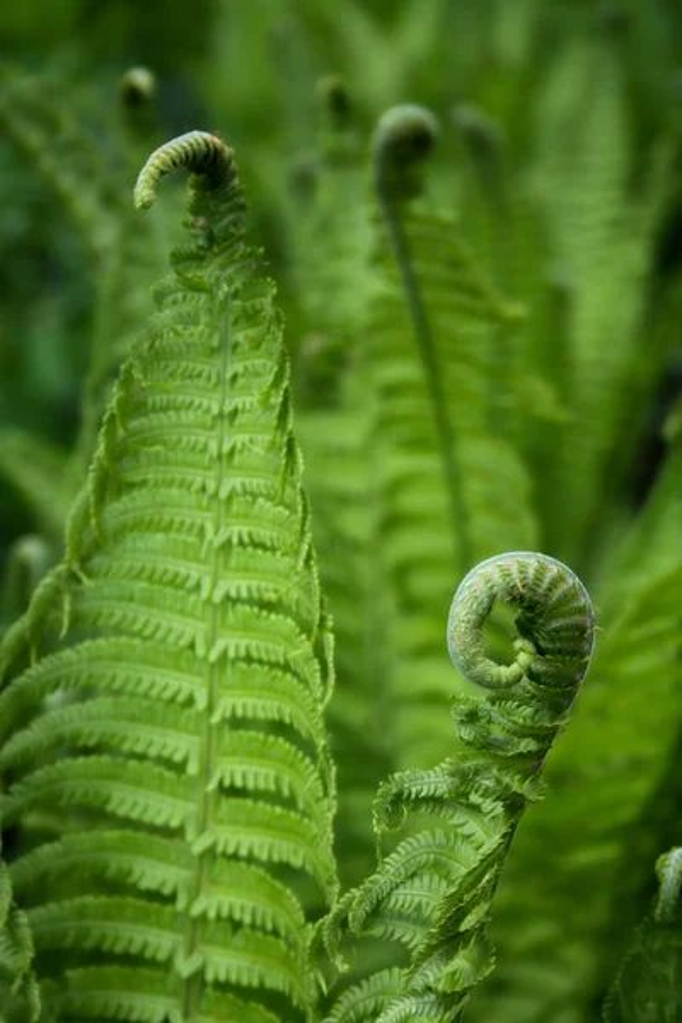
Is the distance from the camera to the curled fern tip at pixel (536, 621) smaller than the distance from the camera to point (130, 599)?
Yes

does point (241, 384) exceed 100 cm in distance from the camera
No

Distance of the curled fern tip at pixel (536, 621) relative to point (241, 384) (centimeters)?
13.8 cm

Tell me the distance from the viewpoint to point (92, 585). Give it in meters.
0.619 m

